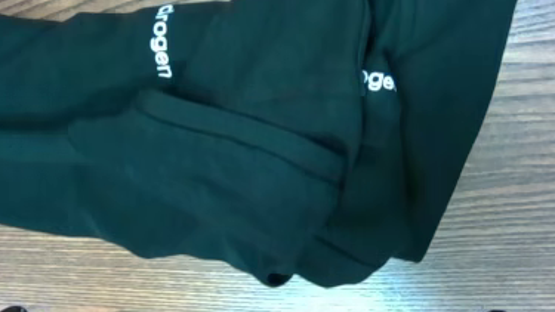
<question>Could you estimate how far the spot at pixel (157, 145) is from the camera? In m, please.</question>
<answer>0.288 m</answer>
<question>Give the depth of the spot at pixel (27, 36) relative to the camera. In m, please.</question>
<answer>0.321 m</answer>
<question>Is the spot at pixel (45, 206) nearer to the camera than the spot at pixel (406, 127), or the other way round?</question>
<answer>the spot at pixel (406, 127)</answer>
<question>What's the camera's distance to the spot at pixel (394, 172)? In m, please.</question>
<answer>0.272 m</answer>
<question>What's the spatial distance between the spot at pixel (406, 127) and the spot at pixel (45, 206)? In m, please.</question>
<answer>0.259 m</answer>
<question>Give the depth of the spot at pixel (92, 255) relative to the camera. In m, please.</question>
<answer>0.356 m</answer>
<question>What is the depth value of the spot at pixel (537, 102)? In m, please.</question>
<answer>0.264 m</answer>
